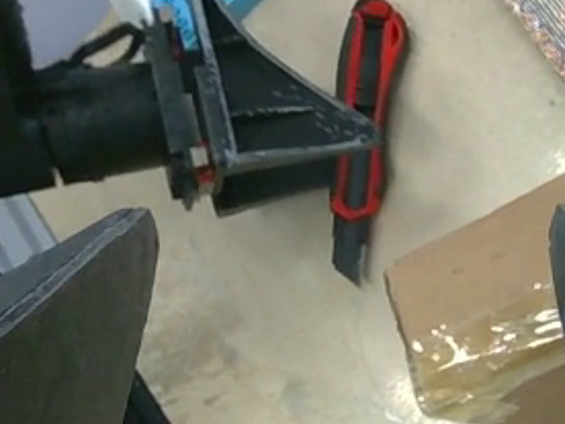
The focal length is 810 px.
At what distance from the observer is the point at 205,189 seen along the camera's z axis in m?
0.404

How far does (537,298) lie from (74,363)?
0.675 feet

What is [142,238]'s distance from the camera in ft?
0.476

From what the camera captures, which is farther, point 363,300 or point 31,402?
point 363,300

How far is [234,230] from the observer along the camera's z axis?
1.737 ft

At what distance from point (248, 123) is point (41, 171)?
0.103 meters

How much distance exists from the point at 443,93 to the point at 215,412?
22.9 cm

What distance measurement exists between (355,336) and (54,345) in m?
0.351

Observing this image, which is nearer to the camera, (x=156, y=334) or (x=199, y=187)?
(x=199, y=187)

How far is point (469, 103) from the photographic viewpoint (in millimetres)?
451

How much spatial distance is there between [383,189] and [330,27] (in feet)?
0.443

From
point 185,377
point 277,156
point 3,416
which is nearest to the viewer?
point 3,416

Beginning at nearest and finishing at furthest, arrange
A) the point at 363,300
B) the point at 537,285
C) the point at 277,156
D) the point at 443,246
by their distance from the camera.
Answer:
the point at 537,285, the point at 443,246, the point at 277,156, the point at 363,300

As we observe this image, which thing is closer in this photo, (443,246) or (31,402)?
(31,402)

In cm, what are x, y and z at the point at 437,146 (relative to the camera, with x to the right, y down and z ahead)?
(8.9, -3.8, 45.4)

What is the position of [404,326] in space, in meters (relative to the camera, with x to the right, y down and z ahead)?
(0.047, 0.044, 0.312)

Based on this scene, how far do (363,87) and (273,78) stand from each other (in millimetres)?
94

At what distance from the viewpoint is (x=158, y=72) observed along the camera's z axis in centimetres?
39.6

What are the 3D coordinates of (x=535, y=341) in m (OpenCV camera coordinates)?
(0.088, 0.045, 0.280)

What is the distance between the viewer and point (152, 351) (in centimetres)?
53.7

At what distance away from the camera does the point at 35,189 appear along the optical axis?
1.342 ft

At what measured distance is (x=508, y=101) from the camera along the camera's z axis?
0.436 meters

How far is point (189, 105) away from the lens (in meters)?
0.394
